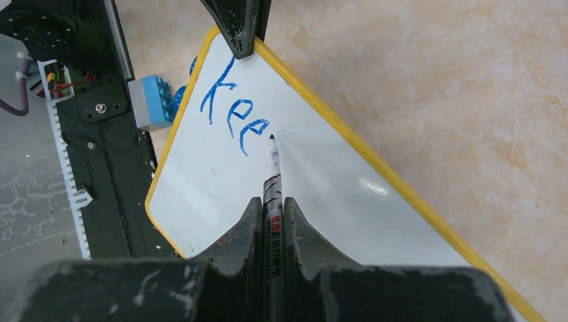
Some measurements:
Is the surface at [143, 78] at less than 7 inches from the camera?
a) No
b) Yes
Answer:
a
Is the surface at [211, 161] at less than 5 inches from the camera?
a) No
b) Yes
Answer:
a
Is the surface at [324, 110] at less than 9 inches from the camera?
a) No
b) Yes
Answer:
b
